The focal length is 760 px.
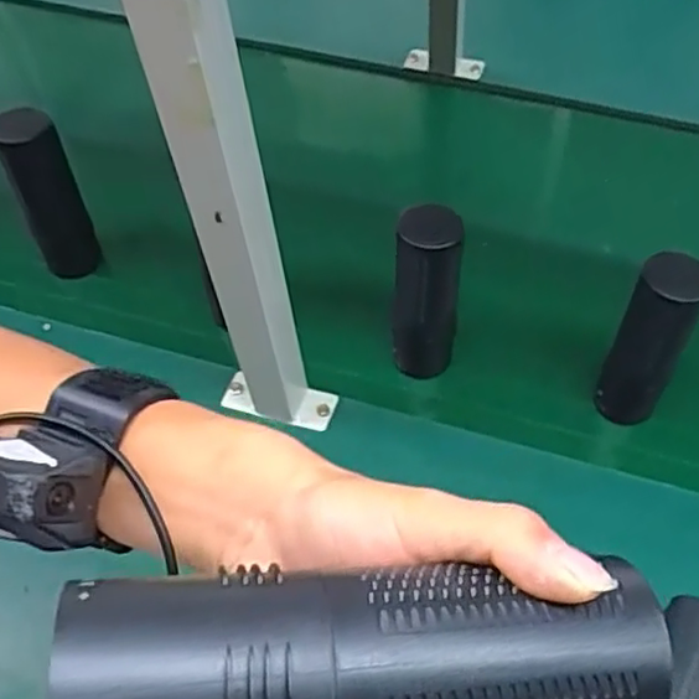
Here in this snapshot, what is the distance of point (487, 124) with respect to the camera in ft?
3.534

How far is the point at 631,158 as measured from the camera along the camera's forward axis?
1.023 m

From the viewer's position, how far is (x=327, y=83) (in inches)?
42.99

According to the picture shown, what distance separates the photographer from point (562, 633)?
200 mm

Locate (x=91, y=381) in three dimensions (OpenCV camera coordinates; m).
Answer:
(-0.097, 0.012, 0.302)

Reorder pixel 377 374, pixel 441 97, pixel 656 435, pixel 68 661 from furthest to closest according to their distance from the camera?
pixel 441 97 > pixel 377 374 > pixel 656 435 > pixel 68 661

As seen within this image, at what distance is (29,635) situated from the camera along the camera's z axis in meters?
0.604

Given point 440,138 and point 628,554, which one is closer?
point 628,554

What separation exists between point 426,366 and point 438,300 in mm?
92

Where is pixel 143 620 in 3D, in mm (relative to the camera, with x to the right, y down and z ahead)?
(-51, 68, 195)

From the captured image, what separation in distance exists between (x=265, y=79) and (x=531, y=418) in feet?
2.183

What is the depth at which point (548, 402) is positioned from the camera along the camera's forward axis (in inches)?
27.42

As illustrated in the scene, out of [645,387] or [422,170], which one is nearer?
[645,387]

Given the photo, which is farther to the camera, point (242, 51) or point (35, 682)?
point (242, 51)

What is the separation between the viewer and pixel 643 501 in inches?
24.03

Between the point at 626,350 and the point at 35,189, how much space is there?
0.570m

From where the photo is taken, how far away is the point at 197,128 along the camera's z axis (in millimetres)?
437

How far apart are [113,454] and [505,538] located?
149mm

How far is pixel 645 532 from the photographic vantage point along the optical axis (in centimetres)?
60.6

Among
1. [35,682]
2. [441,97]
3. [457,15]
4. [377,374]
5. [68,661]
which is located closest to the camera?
[68,661]

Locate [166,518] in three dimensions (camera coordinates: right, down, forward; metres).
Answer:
(-0.065, 0.061, 0.279)

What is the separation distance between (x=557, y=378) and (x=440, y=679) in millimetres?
543

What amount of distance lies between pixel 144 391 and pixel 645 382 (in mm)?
449
